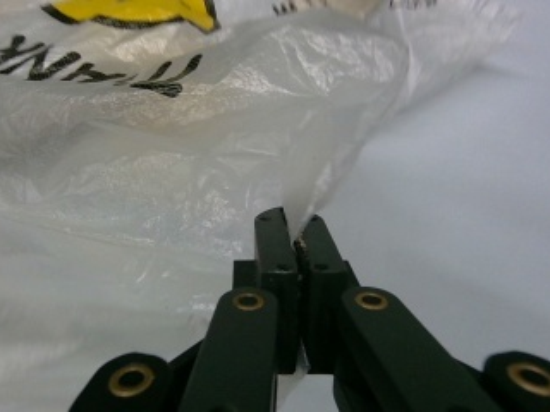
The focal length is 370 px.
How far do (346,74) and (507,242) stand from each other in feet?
0.35

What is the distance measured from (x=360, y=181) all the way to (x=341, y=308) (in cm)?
13.2

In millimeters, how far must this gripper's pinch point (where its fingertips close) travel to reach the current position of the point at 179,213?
83

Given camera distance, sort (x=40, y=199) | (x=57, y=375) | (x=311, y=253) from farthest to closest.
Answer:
(x=40, y=199) → (x=57, y=375) → (x=311, y=253)

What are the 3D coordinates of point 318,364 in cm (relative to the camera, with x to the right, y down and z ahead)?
(0.9, 3.3, 7.8)

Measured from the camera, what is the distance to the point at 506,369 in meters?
0.06

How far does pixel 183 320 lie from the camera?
16.5cm

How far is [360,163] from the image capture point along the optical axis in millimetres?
201

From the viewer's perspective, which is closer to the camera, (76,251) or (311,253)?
(311,253)

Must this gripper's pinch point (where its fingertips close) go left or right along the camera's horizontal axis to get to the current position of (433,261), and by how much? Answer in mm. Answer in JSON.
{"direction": "right", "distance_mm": 70}

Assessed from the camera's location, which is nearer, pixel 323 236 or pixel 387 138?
pixel 323 236

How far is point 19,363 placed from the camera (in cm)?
15.7

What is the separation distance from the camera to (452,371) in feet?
0.18

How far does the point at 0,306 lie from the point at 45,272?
0.080 feet

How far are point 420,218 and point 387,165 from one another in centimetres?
3.4

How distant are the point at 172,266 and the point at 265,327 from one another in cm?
12.0

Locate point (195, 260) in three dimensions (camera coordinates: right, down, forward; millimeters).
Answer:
(-38, 25, 174)

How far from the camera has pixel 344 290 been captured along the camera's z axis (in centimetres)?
7.4

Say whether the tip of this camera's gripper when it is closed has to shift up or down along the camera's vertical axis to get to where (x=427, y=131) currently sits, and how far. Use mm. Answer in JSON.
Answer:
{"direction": "up", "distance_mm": 48}

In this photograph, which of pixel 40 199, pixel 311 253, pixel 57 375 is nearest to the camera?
pixel 311 253

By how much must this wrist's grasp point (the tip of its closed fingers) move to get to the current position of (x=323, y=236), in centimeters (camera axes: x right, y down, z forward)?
(1.1, 0.1, -1.7)

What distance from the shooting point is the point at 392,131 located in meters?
0.21

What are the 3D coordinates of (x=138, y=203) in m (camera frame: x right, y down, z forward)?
(-0.069, -0.001, 0.184)

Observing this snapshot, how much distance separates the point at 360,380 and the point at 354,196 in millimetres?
133

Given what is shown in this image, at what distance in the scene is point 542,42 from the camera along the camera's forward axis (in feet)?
0.82

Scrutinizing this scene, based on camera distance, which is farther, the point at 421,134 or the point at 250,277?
the point at 421,134

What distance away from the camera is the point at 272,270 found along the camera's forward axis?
0.260 feet
